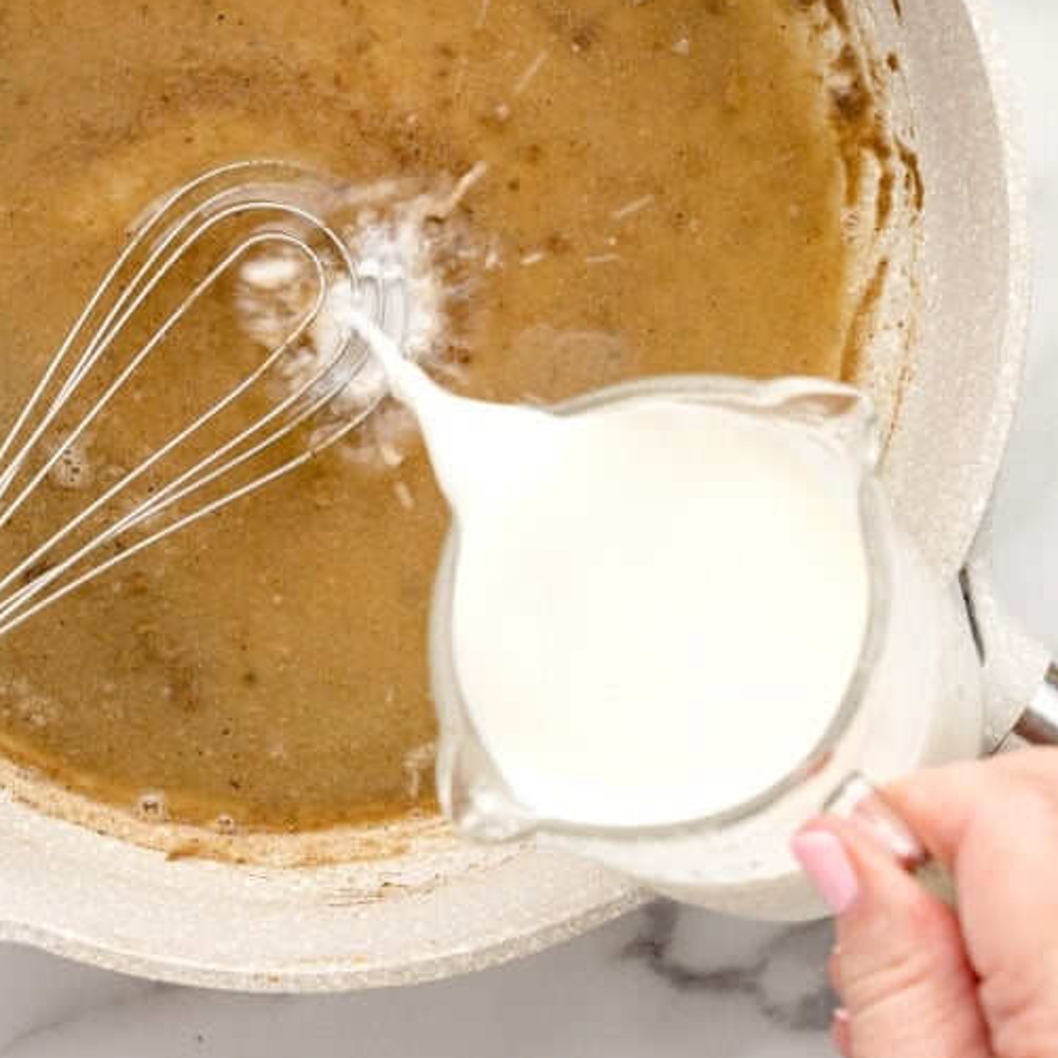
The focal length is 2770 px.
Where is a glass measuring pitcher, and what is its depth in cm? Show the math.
Position in the image: (849, 742)
Opposite edges: (469, 839), (907, 539)
Size in the image = √((907 − 469)² + (839 − 539)²) = 531 px
Physical size ≈ 8.4 cm
Distance from the camera = focal length × physical size / size in the image = 2770 × 8.4 / 531 = 43.8 cm
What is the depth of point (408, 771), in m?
0.557
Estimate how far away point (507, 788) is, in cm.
44.8
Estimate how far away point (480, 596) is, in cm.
45.5
